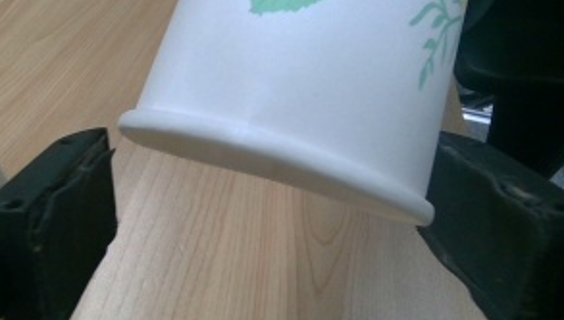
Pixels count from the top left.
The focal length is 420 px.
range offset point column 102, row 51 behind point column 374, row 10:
242 mm
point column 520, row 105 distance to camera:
353 mm
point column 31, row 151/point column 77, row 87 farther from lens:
point column 77, row 87
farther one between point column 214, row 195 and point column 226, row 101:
point column 214, row 195
